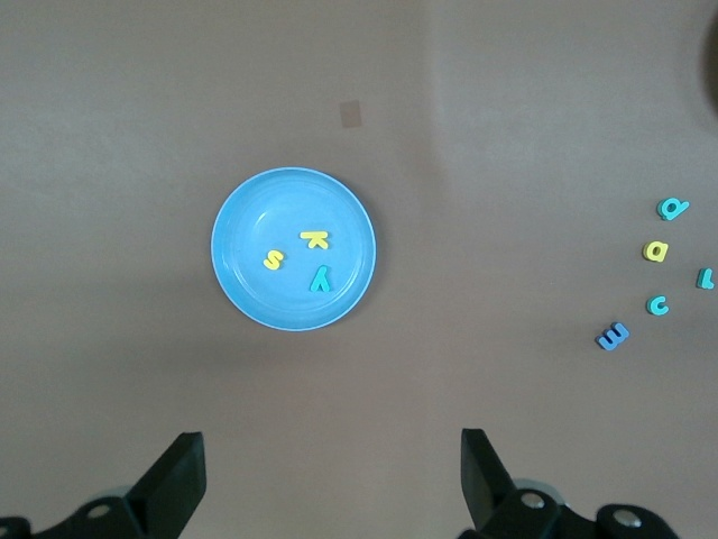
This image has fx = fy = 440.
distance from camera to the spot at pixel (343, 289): 22 inches
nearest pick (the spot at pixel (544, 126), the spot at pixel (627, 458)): The spot at pixel (544, 126)
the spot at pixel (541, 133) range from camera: 21 inches
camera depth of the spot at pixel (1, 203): 21 inches
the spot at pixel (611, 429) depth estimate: 23 inches
